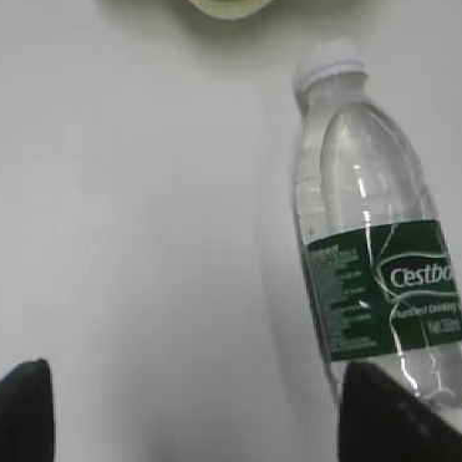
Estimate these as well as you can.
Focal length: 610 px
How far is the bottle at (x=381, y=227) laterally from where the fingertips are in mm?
right by 80

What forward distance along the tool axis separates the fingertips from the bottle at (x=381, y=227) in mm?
143

